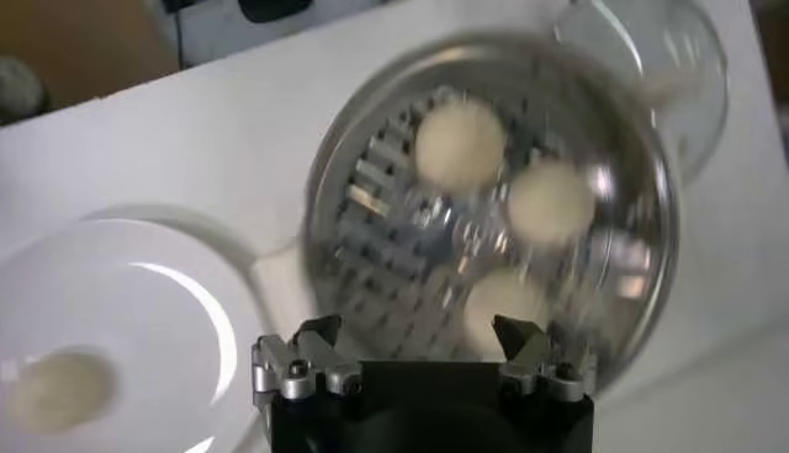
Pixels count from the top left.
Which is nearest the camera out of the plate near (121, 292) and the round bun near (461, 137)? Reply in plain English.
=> Weighing the plate near (121, 292) against the round bun near (461, 137) for camera distance, the nearer is the round bun.
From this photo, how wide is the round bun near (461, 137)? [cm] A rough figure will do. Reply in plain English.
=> Width-wise, the round bun near (461, 137) comes in at 8 cm.
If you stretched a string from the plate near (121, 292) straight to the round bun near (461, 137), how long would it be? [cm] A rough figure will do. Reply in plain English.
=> The vector from the plate near (121, 292) to the round bun near (461, 137) has a length of 41 cm.
